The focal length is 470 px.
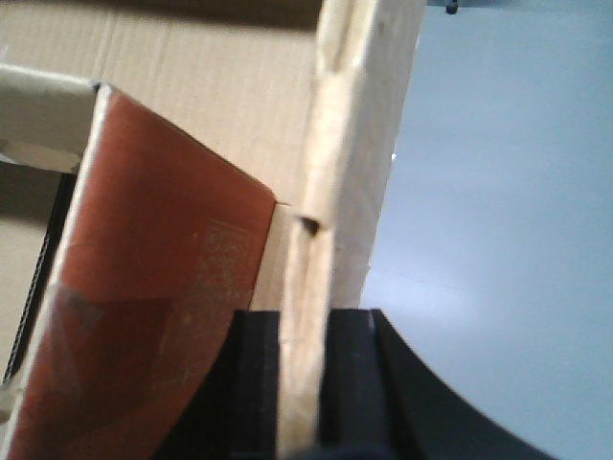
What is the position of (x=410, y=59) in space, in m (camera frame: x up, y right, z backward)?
(0.079, 0.054, -0.244)

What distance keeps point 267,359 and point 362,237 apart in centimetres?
10.4

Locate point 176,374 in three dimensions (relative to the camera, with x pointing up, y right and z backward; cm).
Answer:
(-6.8, -5.5, -20.3)

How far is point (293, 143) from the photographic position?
0.895 feet

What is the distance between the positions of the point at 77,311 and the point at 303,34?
0.209 meters

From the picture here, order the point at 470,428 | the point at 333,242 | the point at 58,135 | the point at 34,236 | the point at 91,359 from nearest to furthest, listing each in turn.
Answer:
1. the point at 470,428
2. the point at 333,242
3. the point at 91,359
4. the point at 58,135
5. the point at 34,236

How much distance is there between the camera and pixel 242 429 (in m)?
0.075

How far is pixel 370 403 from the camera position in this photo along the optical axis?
8.2 cm

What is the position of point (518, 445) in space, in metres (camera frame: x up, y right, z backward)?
(-0.031, 0.028, -0.064)

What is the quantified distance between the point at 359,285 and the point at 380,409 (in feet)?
0.450

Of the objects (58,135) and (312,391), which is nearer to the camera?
(312,391)

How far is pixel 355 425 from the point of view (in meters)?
0.077

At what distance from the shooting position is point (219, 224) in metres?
0.207

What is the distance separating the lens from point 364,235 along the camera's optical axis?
19.8cm

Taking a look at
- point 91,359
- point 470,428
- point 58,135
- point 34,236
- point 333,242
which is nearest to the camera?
point 470,428

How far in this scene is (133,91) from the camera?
29.6 cm

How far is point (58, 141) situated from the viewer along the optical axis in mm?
195

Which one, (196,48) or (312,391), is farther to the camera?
(196,48)

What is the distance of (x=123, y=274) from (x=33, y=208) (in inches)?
6.96

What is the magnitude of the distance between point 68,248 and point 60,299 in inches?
0.55

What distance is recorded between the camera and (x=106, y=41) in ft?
0.995

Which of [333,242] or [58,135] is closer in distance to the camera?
[333,242]

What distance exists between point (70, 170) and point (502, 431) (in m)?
0.240
